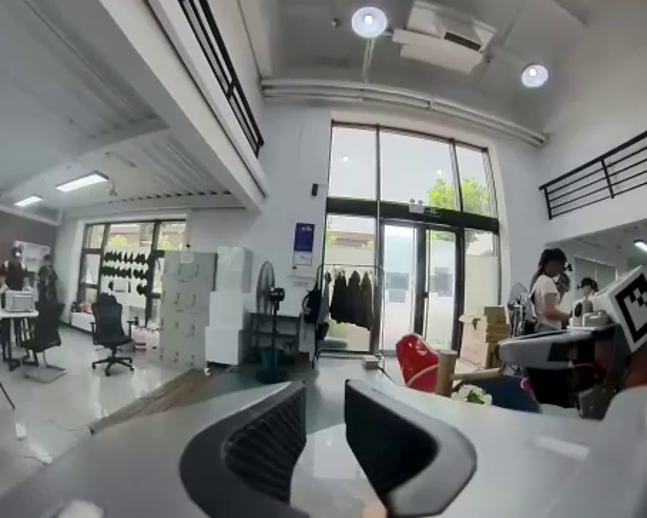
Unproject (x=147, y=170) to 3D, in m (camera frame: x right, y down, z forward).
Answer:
(-2.495, -1.305, 2.467)

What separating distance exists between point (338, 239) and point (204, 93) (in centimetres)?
275.6

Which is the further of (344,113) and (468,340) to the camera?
(344,113)

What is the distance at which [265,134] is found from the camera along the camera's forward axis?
3.68 metres

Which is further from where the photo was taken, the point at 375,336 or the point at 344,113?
the point at 344,113

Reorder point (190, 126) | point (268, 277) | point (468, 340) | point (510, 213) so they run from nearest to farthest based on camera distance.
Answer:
point (190, 126)
point (268, 277)
point (468, 340)
point (510, 213)

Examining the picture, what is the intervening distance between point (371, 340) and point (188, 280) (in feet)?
10.05

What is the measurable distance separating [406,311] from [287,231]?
2461 millimetres

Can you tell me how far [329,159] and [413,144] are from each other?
6.120 feet

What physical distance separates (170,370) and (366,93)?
18.500 ft

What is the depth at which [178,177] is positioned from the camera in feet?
9.15

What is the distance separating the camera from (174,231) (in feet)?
11.85

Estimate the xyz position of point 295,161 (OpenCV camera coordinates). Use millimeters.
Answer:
(-484, -1707, 3612)

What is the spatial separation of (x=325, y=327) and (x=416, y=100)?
14.767 feet

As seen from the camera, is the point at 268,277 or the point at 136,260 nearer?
the point at 268,277

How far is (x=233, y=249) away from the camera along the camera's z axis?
9.860ft

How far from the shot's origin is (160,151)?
2121 millimetres

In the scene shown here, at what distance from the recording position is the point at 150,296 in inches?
135.38

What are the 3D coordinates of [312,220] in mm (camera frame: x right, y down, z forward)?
(-173, -625, 3447)

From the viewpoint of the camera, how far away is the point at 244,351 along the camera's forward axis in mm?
2759

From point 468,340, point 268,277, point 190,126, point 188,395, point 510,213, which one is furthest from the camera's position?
point 510,213

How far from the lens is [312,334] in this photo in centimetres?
316.4

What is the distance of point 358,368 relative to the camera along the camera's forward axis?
9.377 ft
